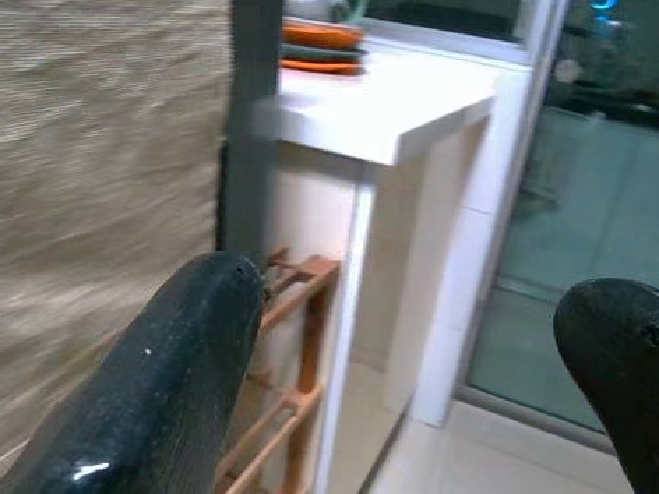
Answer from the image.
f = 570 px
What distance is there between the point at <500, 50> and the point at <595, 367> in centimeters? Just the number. 96.1
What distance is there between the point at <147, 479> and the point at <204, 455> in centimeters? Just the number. 1.7
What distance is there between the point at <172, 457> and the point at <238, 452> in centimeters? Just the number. 56.5
